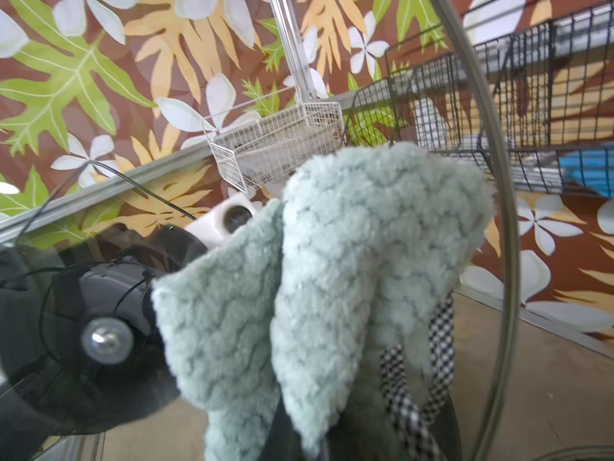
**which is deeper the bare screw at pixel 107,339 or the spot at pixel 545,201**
the spot at pixel 545,201

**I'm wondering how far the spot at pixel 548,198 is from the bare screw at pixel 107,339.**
Close to 505 mm.

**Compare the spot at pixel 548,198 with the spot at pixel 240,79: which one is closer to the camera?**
The spot at pixel 548,198 is closer.

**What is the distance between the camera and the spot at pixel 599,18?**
The spot at pixel 599,18 sits about 242 mm away.

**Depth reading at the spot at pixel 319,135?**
Roughly 558 mm from the viewpoint.

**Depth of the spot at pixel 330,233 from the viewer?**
65 mm.

